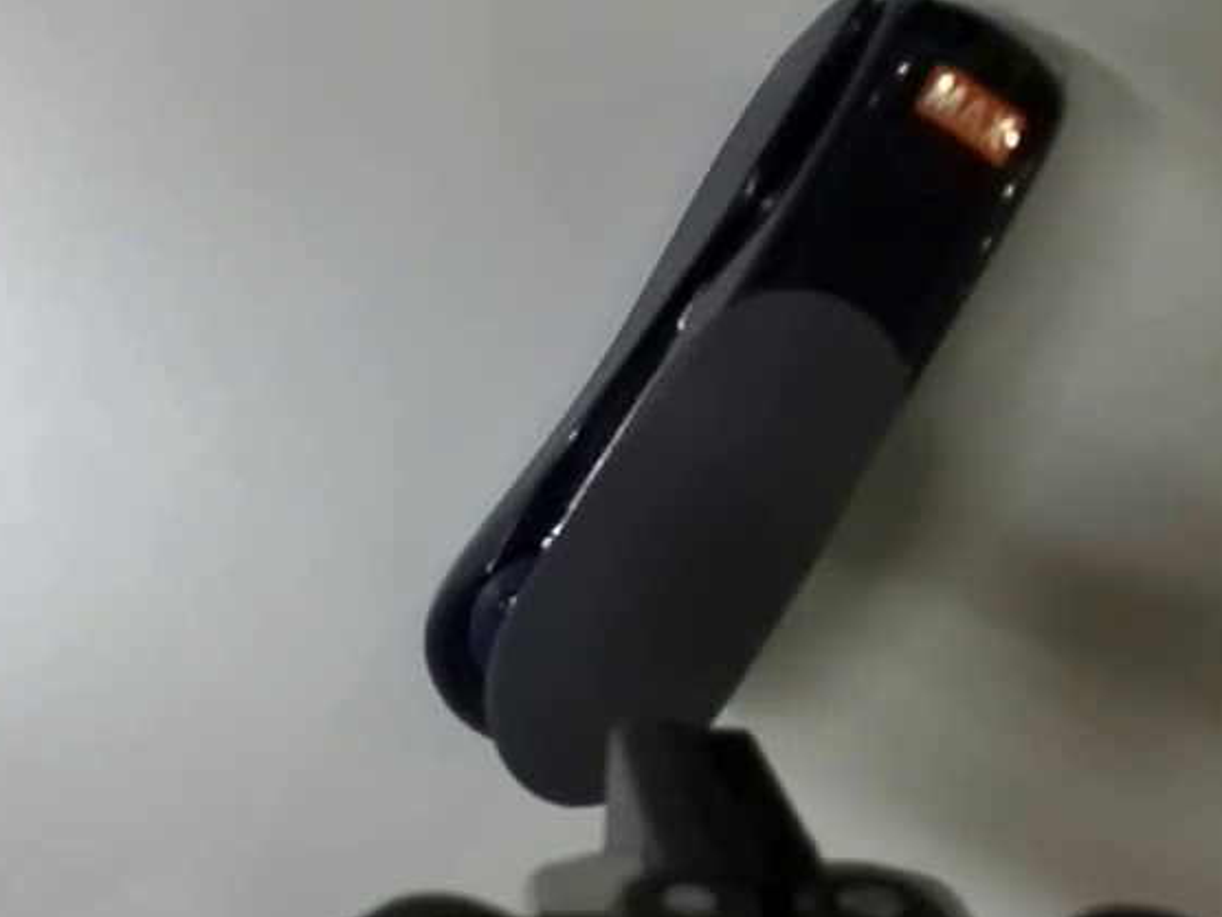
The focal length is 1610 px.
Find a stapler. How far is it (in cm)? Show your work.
Location: (902, 185)
Endpoints: (506, 764), (986, 16)
Size in the image = sqrt((986 - 506)^2 + (764 - 16)^2) = 889 px
Physical size: about 12.3 cm
Depth = focal length * physical size / size in the image = 1610 * 12.3 / 889 = 22.3 cm
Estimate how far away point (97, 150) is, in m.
0.265
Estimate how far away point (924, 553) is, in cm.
28.5
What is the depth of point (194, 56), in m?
0.261
